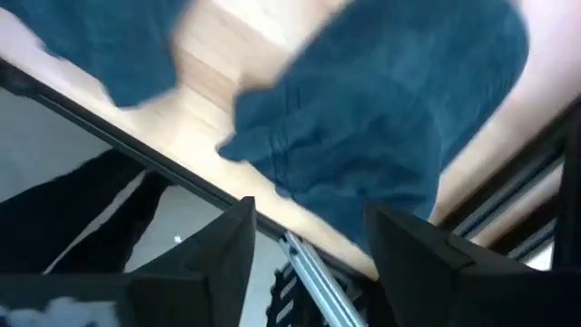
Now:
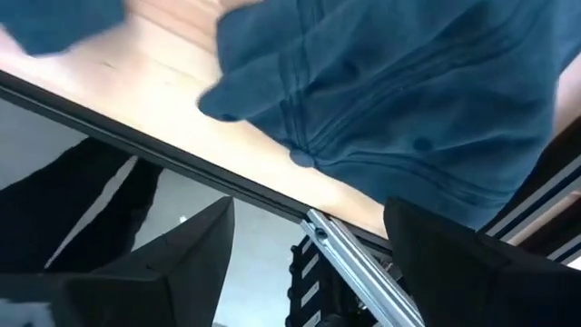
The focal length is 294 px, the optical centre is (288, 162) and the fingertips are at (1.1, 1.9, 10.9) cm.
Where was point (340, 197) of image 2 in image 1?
[310, 224]
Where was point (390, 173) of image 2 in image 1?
[343, 208]
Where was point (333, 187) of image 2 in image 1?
[305, 215]
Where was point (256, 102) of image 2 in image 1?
[255, 151]
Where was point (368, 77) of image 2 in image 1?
[329, 143]
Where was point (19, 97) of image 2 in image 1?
[90, 126]
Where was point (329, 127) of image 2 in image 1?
[303, 173]
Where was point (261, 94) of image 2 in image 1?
[259, 147]
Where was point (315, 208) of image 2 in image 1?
[291, 231]
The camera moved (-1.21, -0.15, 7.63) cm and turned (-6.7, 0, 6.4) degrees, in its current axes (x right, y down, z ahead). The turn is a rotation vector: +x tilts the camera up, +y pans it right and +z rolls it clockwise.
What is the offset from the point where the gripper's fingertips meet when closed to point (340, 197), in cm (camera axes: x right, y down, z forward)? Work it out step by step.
In image 1: (310, 224)
Lens distortion: small
Corrected for the turn = (310, 224) rotated by (6.7, 0, -6.4) degrees = (314, 186)
Parallax in x = 314 - 340 = -26 px
Pixels from centre = 314 - 288 = 26 px
Depth = (focal length * move right - pixels from centre * move ahead) / parallax = (294 * (-1.21) - 26 * 7.63) / (-26) = (-355.74 - 198.38) / (-26) = -554.12 / (-26) = 21.3 cm
Right of the camera = (x - centre x) * depth / focal length = (340 - 288) * 21.3 / 294 = 3.8 cm
Down from the camera = (y - centre y) * depth / focal length = (197 - 162) * 21.3 / 294 = 2.5 cm
Offset = (right, down, depth) - fingertips = (3.8, 2.5, 21.3) - (1.1, 1.9, 10.9) = (2.7, 0.6, 10.4) cm
If I closed now, would that point be between the fingertips? no
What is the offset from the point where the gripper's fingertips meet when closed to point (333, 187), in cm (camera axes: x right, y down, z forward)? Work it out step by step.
In image 1: (305, 215)
Lens distortion: small
Corrected for the turn = (305, 215) rotated by (6.7, 0, -6.4) degrees = (309, 178)
Parallax in x = 309 - 333 = -24 px
Pixels from centre = 309 - 288 = 21 px
Depth = (focal length * move right - pixels from centre * move ahead) / parallax = (294 * (-1.21) - 21 * 7.63) / (-24) = (-355.74 - 160.23) / (-24) = -515.97 / (-24) = 21.5 cm
Right of the camera = (x - centre x) * depth / focal length = (333 - 288) * 21.5 / 294 = 3.3 cm
Down from the camera = (y - centre y) * depth / focal length = (187 - 162) * 21.5 / 294 = 1.8 cm
Offset = (right, down, depth) - fingertips = (3.3, 1.8, 21.5) - (1.1, 1.9, 10.9) = (2.2, -0.1, 10.6) cm
If I closed now, would that point be between the fingertips? no
